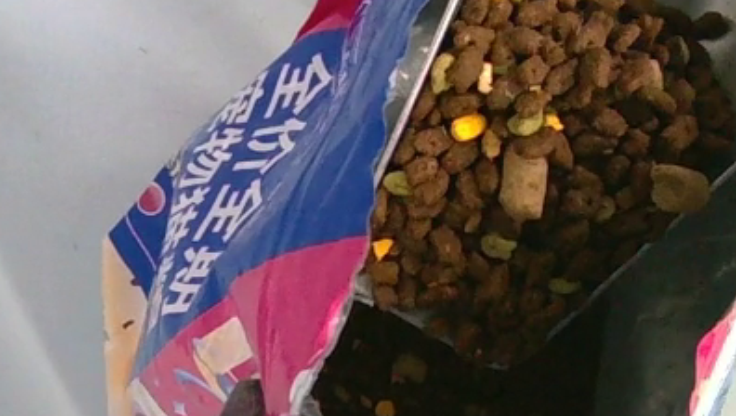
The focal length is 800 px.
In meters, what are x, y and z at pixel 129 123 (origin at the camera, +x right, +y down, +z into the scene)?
(-0.134, -0.047, 0.444)

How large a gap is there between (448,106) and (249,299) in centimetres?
7.5

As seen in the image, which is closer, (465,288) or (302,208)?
(302,208)

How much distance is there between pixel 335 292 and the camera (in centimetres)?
11.7

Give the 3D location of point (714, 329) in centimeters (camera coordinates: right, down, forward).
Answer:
(6.8, 2.4, 16.3)

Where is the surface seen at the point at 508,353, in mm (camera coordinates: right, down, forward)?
(34, 36, 196)

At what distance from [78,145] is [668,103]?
33.7 centimetres

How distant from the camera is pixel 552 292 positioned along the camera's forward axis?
0.639 feet

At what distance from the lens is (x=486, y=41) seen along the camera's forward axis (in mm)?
192

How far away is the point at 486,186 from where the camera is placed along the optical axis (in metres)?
0.193

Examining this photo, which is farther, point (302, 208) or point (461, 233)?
point (461, 233)

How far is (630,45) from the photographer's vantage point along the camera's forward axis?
0.641 ft

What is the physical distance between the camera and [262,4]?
469 millimetres

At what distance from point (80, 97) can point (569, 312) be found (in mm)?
340

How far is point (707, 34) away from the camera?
199 millimetres

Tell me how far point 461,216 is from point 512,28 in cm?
4.5

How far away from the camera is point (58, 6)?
18.14 inches

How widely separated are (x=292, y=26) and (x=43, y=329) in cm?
21.9

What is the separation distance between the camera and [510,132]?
0.625 ft

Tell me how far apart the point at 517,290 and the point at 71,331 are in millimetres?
293
